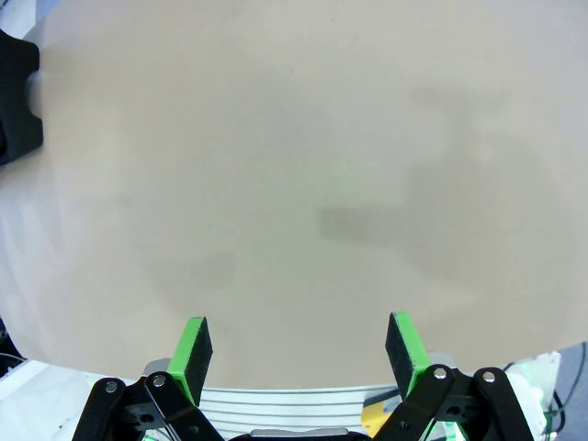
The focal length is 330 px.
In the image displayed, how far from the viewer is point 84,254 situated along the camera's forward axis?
0.407 metres

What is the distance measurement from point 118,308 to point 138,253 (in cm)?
10.7

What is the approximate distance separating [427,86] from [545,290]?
0.232 meters

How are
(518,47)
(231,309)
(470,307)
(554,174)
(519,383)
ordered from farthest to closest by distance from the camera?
(519,383) > (231,309) > (470,307) > (554,174) > (518,47)

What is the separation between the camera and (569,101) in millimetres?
216

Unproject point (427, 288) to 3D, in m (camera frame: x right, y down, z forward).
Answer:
(0.128, 0.058, 0.299)

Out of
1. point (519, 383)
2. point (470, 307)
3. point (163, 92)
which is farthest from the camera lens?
point (519, 383)

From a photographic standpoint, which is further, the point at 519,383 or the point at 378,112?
the point at 519,383

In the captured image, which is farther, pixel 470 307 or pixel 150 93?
pixel 150 93

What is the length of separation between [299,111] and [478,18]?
0.189m

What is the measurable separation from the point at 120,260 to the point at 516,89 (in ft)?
1.563

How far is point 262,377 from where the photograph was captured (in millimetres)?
378

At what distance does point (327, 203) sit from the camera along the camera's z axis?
0.994ft

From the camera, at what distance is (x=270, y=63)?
0.922 ft

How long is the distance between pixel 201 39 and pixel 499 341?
437 mm

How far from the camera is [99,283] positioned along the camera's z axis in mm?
413

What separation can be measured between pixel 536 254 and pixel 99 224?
50.1cm

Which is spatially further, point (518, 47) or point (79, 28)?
point (79, 28)

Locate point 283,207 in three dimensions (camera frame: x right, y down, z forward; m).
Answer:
(-0.010, -0.020, 0.315)

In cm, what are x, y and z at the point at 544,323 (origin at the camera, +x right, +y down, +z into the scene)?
(26.7, 10.2, 27.4)

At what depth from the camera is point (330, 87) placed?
0.274 metres

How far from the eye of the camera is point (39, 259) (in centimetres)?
44.8

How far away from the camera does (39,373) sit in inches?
21.74
